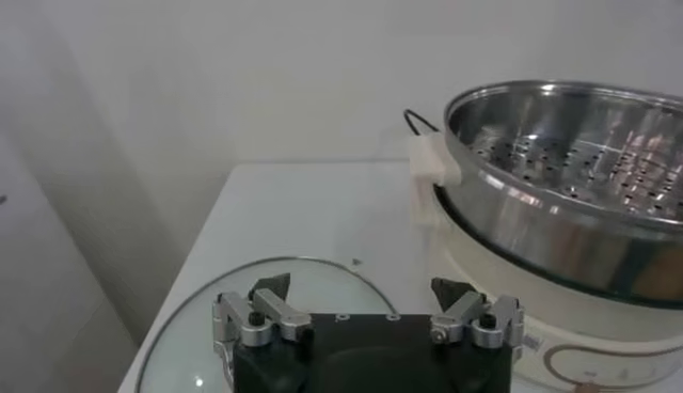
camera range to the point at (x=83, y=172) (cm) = 72.1
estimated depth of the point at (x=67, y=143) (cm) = 68.4
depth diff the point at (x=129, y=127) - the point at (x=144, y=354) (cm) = 27.6
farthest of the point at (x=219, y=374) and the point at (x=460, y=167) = point at (x=219, y=374)
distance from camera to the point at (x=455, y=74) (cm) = 61.4
